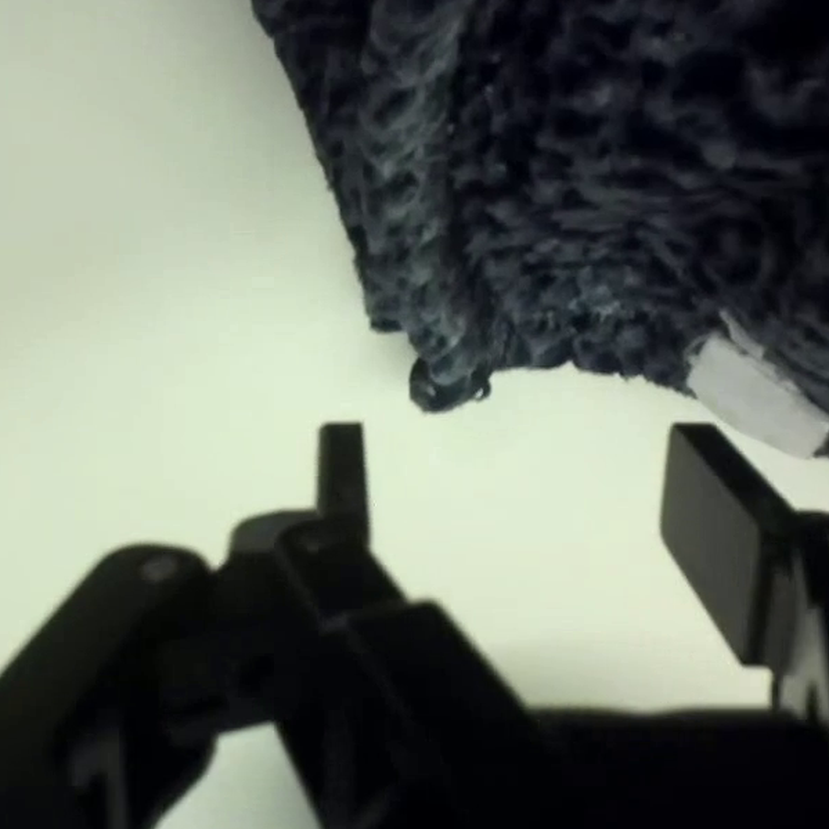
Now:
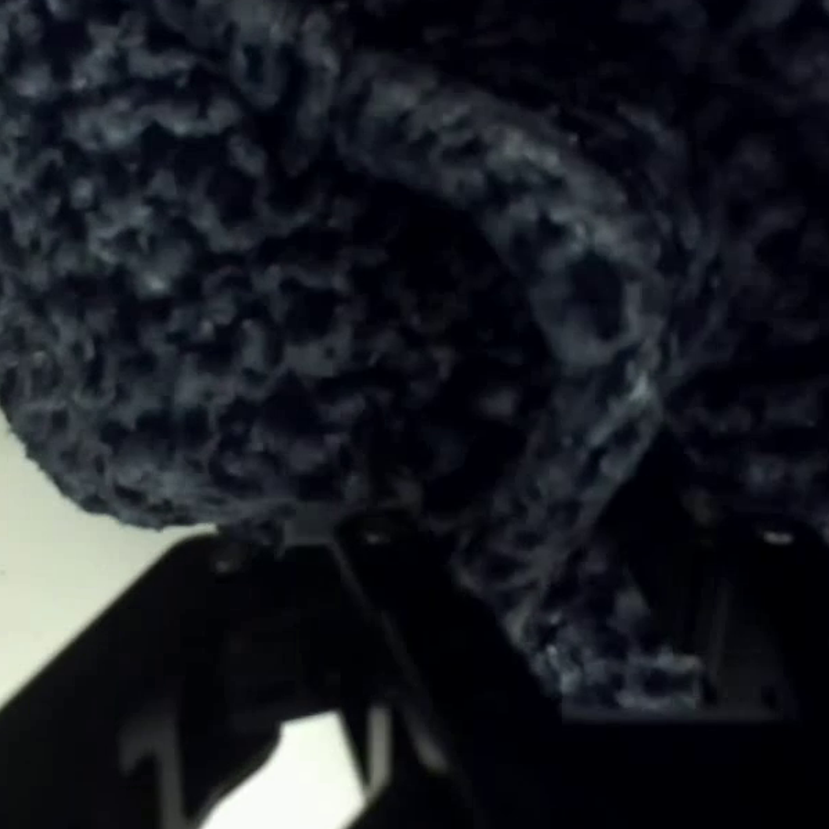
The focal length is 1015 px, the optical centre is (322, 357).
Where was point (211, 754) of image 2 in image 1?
on the gripper
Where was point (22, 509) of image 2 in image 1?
out of view
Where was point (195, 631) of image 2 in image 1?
on the gripper
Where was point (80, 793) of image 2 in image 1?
on the gripper
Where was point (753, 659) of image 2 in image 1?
on the gripper
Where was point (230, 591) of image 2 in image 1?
on the gripper
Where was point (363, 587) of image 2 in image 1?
on the gripper
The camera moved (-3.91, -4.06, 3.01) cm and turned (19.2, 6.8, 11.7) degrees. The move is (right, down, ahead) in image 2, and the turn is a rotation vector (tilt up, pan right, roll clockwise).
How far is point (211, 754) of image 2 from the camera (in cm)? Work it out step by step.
In image 1: it moves with the camera, so can't triangulate
Estimated depth ≈ 11.6 cm
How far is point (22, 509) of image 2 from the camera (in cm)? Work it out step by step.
In image 1: out of view, so can't triangulate
Estimated depth ≈ 24.1 cm
